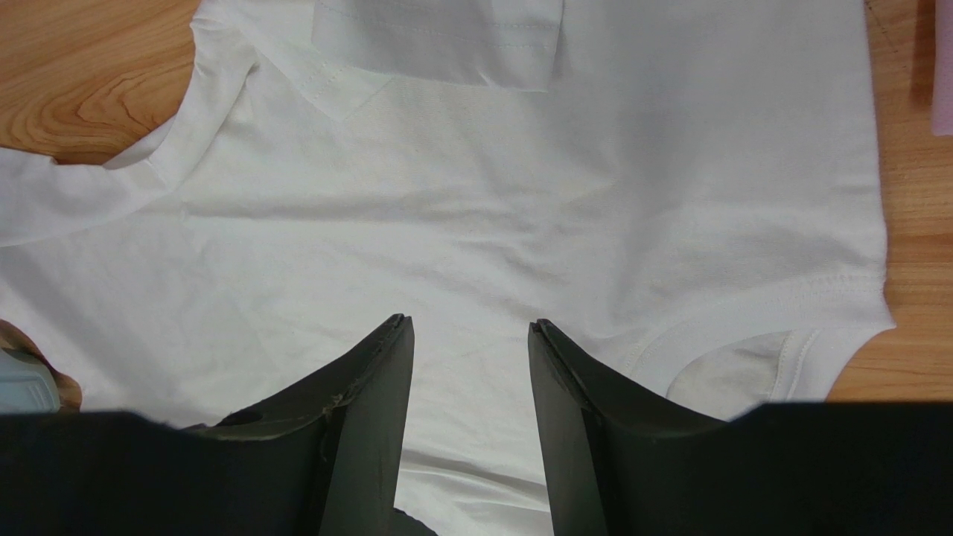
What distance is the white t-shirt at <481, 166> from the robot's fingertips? roughly 8.2cm
